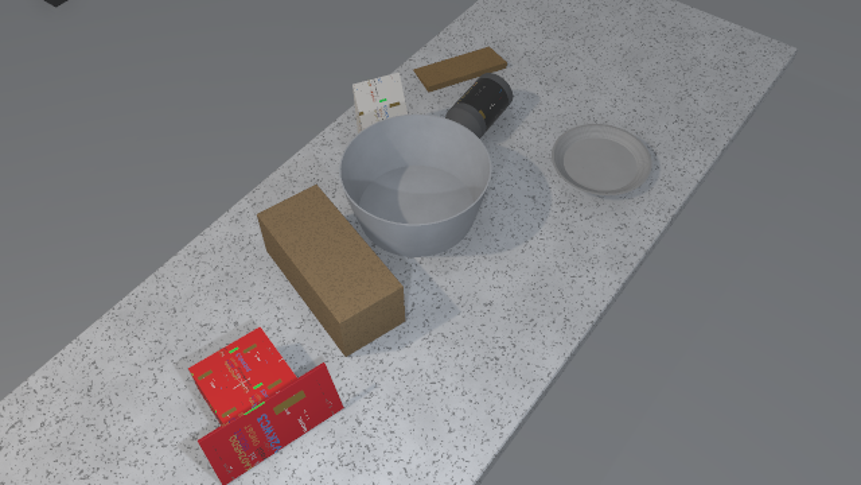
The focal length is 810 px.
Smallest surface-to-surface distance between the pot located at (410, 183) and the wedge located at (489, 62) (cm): 17.1cm
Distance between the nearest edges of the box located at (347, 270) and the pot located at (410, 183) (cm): 2.0cm
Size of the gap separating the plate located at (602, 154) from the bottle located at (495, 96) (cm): 10.0cm
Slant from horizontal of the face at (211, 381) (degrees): 0 deg
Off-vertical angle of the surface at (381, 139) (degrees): 12 deg
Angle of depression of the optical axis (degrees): 52 deg
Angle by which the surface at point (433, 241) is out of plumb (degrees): 12 deg
